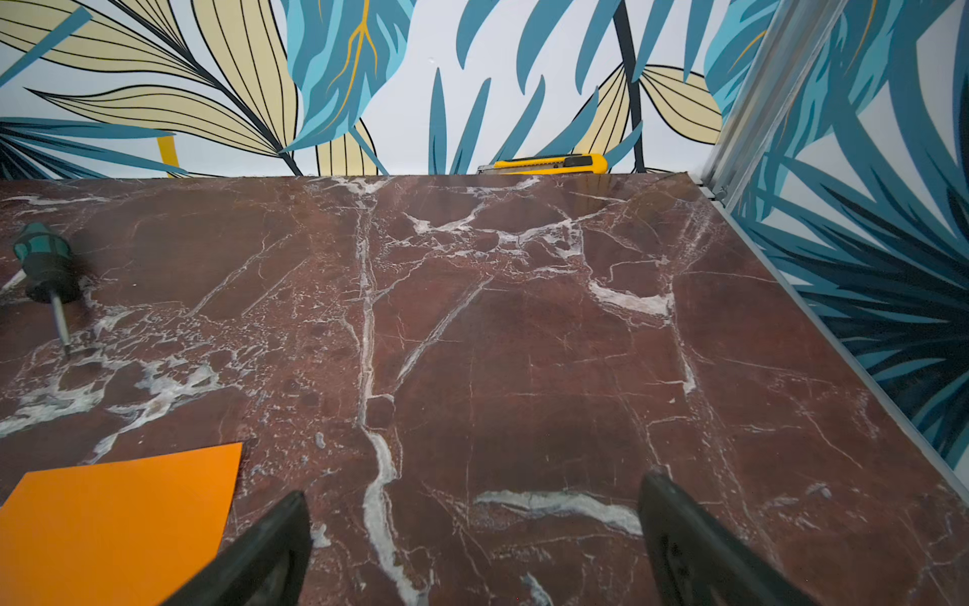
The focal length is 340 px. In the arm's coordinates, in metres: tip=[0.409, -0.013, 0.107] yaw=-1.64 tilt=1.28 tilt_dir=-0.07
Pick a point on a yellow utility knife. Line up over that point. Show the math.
Yellow utility knife: at (577, 162)
Spot straight below the gripper: (479, 569)
Offset right in the picture ~ 0.118 m
Offset up in the picture ~ 0.373 m
Picture right, in the arm's axes = (cos(yaw), sin(yaw)) = (cos(-1.64), sin(-1.64)) = (-0.069, -0.998)
Picture up, in the arm's axes = (-sin(yaw), cos(yaw)) = (0.998, -0.069)
Move = offset right * picture right + offset up * picture up = 0.118 * (-0.069, -0.998) + 0.373 * (0.998, -0.069) = (0.364, -0.144) m
Target = tip + move = (0.409, -0.013) + (0.364, -0.144) = (0.773, -0.157) m
Length of the move = sqrt(0.364**2 + (-0.144)**2) = 0.391 m
Already lined up (within 0.02 m)? 0.391 >= 0.02, so no
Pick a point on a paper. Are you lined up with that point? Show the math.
Paper: at (112, 531)
Spot straight below the gripper: (479, 569)
Offset right in the picture ~ -0.184 m
Offset up in the picture ~ 0.013 m
Picture right, in the arm's axes = (cos(yaw), sin(yaw)) = (cos(-1.64), sin(-1.64)) = (-0.069, -0.998)
Picture up, in the arm's axes = (-sin(yaw), cos(yaw)) = (0.998, -0.069)
Move = offset right * picture right + offset up * picture up = -0.184 * (-0.069, -0.998) + 0.013 * (0.998, -0.069) = (0.026, 0.183) m
Target = tip + move = (0.409, -0.013) + (0.026, 0.183) = (0.435, 0.170) m
Length of the move = sqrt(0.026**2 + 0.183**2) = 0.185 m
Lined up (within 0.02 m)? 0.185 >= 0.02, so no
